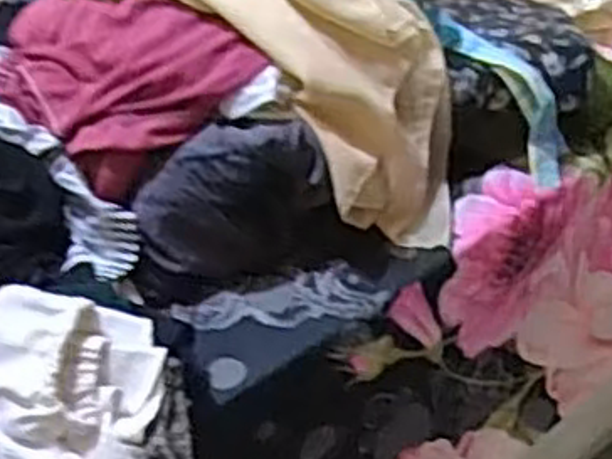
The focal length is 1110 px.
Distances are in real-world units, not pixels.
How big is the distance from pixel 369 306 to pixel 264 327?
103mm

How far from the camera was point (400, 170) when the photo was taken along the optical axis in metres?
1.10

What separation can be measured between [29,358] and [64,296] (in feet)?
0.19

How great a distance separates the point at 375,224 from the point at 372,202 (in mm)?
23

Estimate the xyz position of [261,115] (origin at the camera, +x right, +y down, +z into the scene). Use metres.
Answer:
(-0.040, -0.104, 1.022)

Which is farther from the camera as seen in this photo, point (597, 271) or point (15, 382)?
point (597, 271)

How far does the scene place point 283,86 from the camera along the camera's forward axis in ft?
3.34

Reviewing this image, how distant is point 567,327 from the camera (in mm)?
1266

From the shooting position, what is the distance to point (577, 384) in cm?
130.0

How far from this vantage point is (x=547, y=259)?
1.21 metres

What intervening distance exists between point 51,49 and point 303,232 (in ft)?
1.01

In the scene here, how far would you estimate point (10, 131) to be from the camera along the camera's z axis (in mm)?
1067

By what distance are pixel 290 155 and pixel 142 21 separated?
0.630 ft

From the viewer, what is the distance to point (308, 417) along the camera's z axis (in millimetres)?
1066

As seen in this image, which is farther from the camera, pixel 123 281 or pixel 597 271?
pixel 597 271

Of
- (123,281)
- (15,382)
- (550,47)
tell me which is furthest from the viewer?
(550,47)

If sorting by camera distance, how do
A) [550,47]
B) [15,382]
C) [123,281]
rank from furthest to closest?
[550,47] > [123,281] > [15,382]

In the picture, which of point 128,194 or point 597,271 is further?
point 597,271

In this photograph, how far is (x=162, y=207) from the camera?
1025 mm

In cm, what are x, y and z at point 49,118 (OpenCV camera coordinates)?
(-24.1, -10.3, 106.0)

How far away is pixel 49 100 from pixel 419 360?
1.465 ft

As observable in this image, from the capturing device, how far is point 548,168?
1172mm

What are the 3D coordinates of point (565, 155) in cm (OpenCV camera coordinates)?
(27.7, -7.9, 118.3)
